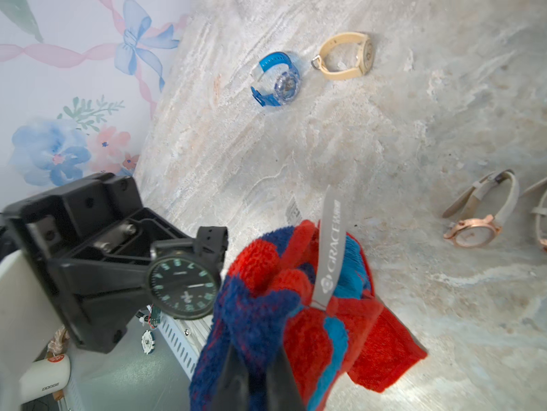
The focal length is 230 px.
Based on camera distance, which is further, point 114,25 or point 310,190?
point 114,25

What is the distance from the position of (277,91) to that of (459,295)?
0.963 feet

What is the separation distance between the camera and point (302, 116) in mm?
329

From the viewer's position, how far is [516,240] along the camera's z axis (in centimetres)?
20.1

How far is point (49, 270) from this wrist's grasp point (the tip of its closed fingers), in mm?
126

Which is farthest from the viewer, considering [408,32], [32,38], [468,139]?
[32,38]

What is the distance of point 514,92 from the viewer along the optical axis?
21.4 cm

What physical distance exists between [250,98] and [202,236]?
0.296m

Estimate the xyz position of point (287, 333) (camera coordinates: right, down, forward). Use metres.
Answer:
(0.005, 0.041, 0.079)

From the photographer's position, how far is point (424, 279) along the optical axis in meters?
0.229

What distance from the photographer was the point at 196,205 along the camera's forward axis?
1.391ft

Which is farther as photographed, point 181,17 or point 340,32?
point 181,17

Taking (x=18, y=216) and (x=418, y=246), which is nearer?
(x=18, y=216)

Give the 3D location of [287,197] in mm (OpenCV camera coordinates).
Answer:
(18, -10, 324)

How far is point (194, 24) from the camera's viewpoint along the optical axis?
516 millimetres

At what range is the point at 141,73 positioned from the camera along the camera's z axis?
0.568m

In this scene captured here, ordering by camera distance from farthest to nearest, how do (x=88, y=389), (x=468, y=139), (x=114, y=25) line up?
1. (x=88, y=389)
2. (x=114, y=25)
3. (x=468, y=139)

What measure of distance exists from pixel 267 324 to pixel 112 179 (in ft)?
0.498

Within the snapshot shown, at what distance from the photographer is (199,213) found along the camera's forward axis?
1.366ft

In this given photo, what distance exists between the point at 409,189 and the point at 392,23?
7.45 inches

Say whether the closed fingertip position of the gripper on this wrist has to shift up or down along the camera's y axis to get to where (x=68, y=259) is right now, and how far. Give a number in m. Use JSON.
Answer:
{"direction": "up", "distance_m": 0.023}

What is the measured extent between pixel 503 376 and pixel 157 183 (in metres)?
0.570

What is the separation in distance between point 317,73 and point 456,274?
276 mm

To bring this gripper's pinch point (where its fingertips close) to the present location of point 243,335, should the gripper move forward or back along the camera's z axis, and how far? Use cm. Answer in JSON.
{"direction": "back", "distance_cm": 2.5}

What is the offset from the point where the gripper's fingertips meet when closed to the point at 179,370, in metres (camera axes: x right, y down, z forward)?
(-0.155, 0.209, 0.287)

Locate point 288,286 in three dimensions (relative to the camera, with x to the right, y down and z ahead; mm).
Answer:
(5, 26, 80)

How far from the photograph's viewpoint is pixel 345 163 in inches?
11.28
